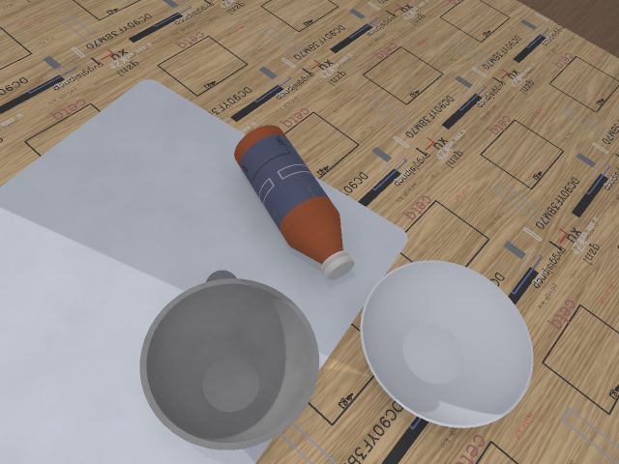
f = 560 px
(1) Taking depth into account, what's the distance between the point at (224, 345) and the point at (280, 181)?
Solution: roughly 0.168 m
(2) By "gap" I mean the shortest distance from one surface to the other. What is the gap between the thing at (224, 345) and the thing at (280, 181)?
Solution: roughly 0.069 m
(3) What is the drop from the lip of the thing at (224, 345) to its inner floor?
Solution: roughly 0.067 m
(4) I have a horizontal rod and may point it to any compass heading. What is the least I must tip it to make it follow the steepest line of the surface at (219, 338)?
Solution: roughly 51 deg
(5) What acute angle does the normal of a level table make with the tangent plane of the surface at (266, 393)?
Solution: roughly 41 deg
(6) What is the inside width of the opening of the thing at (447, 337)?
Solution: roughly 0.154 m
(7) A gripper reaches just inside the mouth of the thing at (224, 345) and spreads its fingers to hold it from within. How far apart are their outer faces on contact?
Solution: roughly 0.128 m
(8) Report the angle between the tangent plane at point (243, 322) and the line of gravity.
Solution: roughly 35 deg
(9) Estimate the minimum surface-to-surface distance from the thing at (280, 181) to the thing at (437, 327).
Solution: roughly 0.031 m
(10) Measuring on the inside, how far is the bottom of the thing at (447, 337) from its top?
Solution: roughly 0.040 m
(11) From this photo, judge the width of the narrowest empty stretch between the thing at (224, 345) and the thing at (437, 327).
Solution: roughly 0.051 m
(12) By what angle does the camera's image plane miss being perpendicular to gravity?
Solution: roughly 33 deg
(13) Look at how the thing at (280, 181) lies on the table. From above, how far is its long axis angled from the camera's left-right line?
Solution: roughly 60 deg
